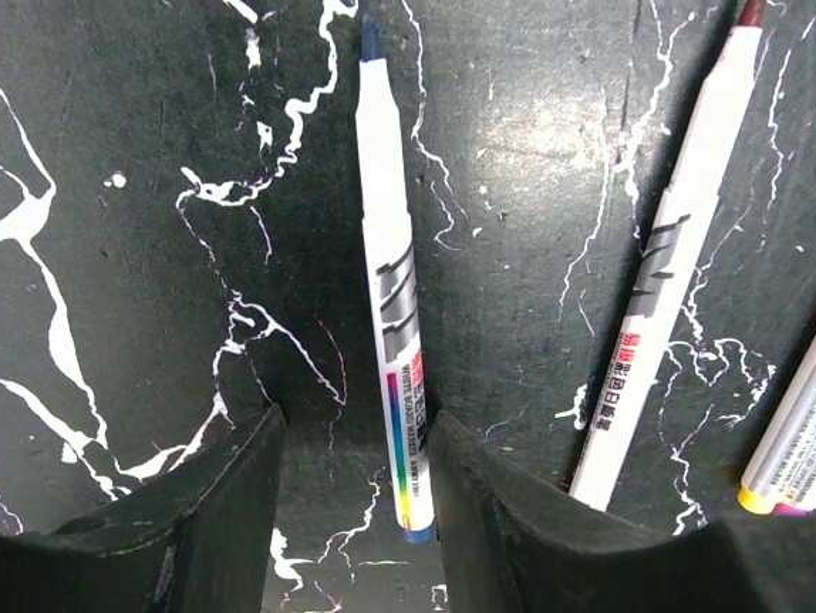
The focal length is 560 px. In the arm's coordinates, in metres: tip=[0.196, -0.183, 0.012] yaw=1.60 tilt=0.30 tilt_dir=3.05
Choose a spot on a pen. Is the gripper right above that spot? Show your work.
Pen: pixel (687, 206)
Going straight down, the gripper lands at: (352, 415)
Gap right in the image ≈ 0.067 m
Gap up in the image ≈ 0.060 m
Image right, in the arm's axes = (cos(yaw), sin(yaw)) = (cos(1.60), sin(1.60)) = (-0.029, 1.000)
Image up, in the arm's axes = (-sin(yaw), cos(yaw)) = (-1.000, -0.029)
Move = gap right * image right + gap up * image up = 0.067 * (-0.029, 1.000) + 0.060 * (-1.000, -0.029) = (-0.062, 0.065) m
Target = tip + move = (0.196, -0.183) + (-0.062, 0.065) = (0.134, -0.118) m
Distance to move = sqrt((-0.062)^2 + 0.065^2) = 0.090 m
Lined up (within 0.02 m)? 0.090 >= 0.02, so no
